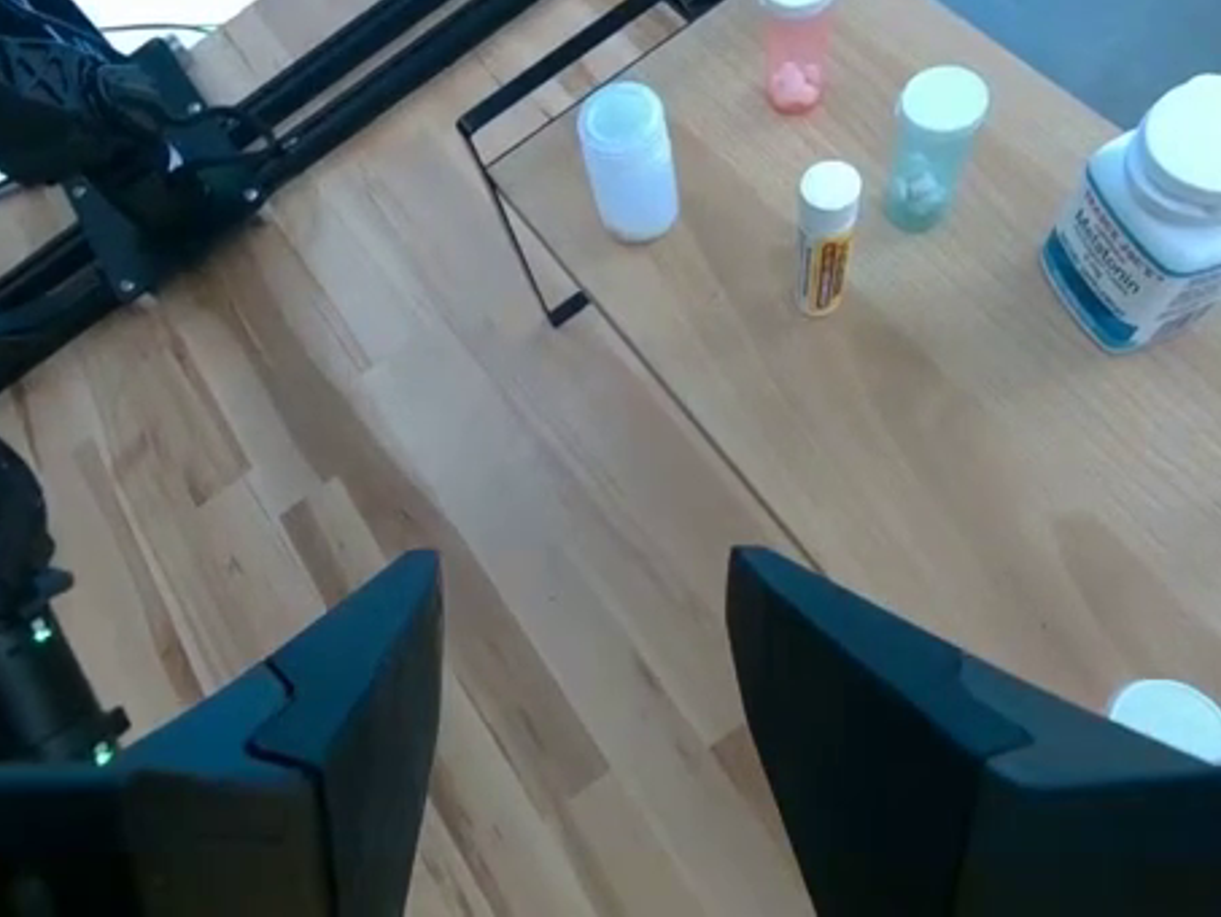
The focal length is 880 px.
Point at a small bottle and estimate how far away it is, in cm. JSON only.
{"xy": [944, 98], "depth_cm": 28.6}
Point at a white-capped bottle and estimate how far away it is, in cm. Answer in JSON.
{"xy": [1179, 211], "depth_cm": 24.3}
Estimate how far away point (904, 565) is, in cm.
29.6
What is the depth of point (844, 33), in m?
0.38
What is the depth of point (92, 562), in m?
0.56
